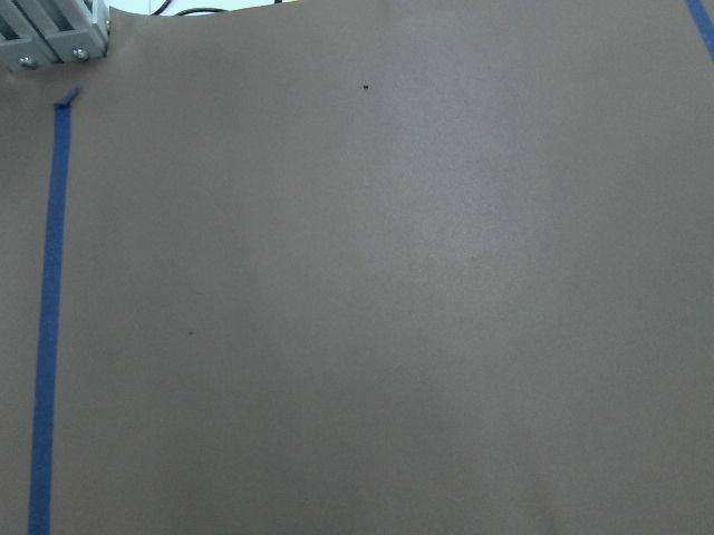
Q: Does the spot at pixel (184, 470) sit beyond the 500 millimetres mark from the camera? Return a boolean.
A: false
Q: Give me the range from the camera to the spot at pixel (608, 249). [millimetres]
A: roughly 275 millimetres
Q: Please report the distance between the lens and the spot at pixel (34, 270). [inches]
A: roughly 11.3 inches
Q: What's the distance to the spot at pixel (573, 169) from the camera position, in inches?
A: roughly 11.5 inches
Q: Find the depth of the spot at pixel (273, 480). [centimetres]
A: roughly 24.2 centimetres
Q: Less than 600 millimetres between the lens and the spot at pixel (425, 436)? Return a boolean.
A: true
